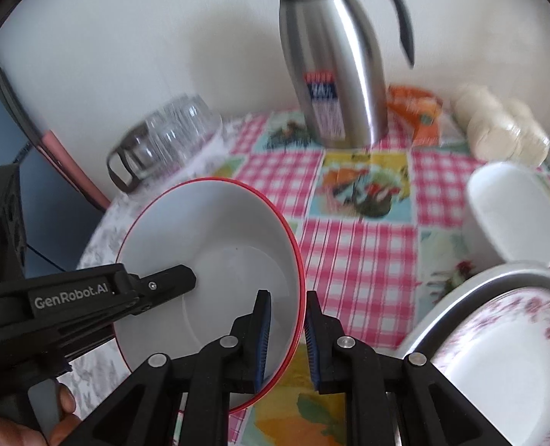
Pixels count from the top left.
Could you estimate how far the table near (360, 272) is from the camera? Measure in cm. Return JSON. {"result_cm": 20.5}
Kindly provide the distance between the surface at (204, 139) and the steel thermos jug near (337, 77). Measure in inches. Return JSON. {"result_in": 12.0}
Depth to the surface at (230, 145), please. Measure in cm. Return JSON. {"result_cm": 41.5}
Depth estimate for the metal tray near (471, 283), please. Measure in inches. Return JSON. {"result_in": 4.2}
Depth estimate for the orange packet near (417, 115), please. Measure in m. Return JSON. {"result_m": 0.246}
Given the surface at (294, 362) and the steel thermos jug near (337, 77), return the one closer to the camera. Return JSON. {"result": "surface at (294, 362)"}
